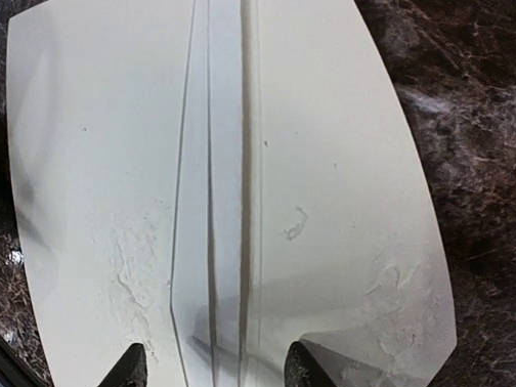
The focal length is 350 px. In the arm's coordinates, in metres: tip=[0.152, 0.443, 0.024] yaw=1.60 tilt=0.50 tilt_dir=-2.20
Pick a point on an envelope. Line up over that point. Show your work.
Envelope: at (222, 200)
Spot straight below the gripper: (227, 342)
Error right in the image ≈ -0.002 m
Error up in the image ≈ 0.046 m
Image right, in the arm's axes = (cos(yaw), sin(yaw)) = (cos(1.60), sin(1.60)) = (-0.029, 1.000)
Image up, in the arm's axes = (-sin(yaw), cos(yaw)) = (-1.000, -0.029)
Move = error right * image right + error up * image up = -0.002 * (-0.029, 1.000) + 0.046 * (-1.000, -0.029) = (-0.046, -0.003) m
Target = tip + move = (0.152, 0.443) + (-0.046, -0.003) = (0.106, 0.440) m
Length of the move = sqrt((-0.046)^2 + (-0.003)^2) = 0.046 m
Lined up to begin with (within 0.02 m)? 0.046 >= 0.02, so no
